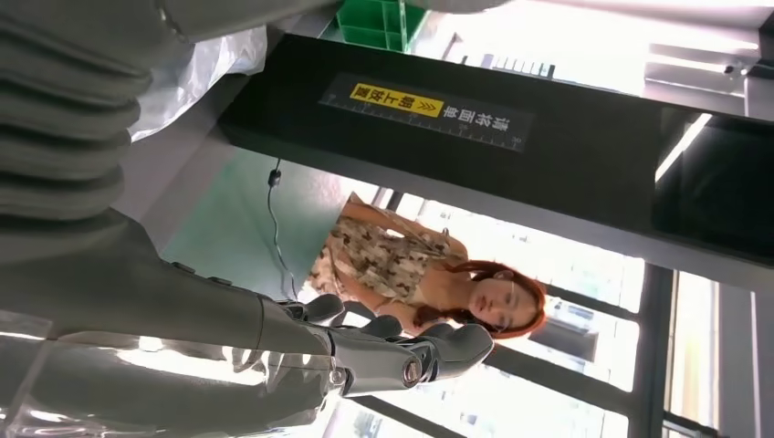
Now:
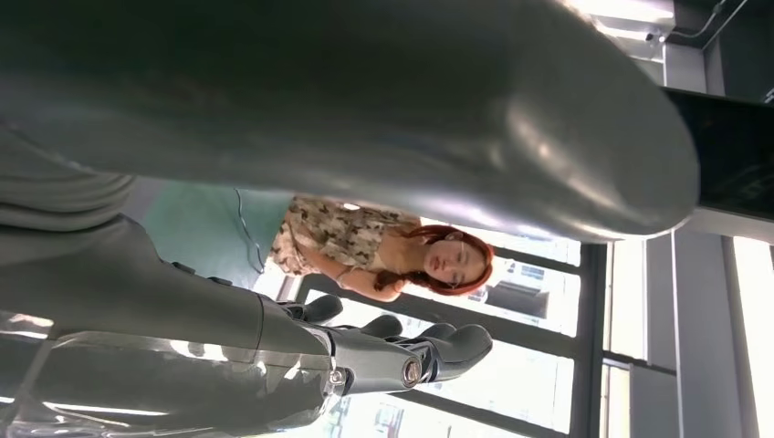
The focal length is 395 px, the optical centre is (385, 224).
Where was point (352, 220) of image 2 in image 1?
[395, 249]
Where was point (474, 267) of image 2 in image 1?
[524, 311]
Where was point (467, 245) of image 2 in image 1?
[518, 285]
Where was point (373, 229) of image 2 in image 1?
[416, 260]
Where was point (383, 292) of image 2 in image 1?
[423, 329]
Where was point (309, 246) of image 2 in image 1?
[349, 274]
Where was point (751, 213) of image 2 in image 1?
out of view
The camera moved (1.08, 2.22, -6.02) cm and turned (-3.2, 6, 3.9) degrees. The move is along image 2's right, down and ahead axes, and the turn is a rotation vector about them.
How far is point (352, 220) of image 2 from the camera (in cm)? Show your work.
Match in image 1: (395, 249)
Lens distortion: small
With the camera's turn undone = (395, 249) rotated by (3.2, -6, -3.9) degrees = (355, 228)
Shift in y = 228 - 220 = 8 px, too small to triangulate
Depth ≈ 123.3 cm
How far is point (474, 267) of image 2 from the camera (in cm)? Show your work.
Match in image 1: (524, 311)
Lens distortion: small
With the camera's turn undone = (524, 311) rotated by (3.2, -6, -3.9) degrees = (482, 278)
Shift in y = 278 - 267 = 11 px
Pixels from centre = 278 - 224 = 54 px
Depth = (focal length * move down - pixels from centre * move ahead) / shift = (395 * 2.22 - 54 * (-6.02)) / 11 = (876.9 - (-325.08)) / 11 = 1201.98 / 11 = 109.3 cm
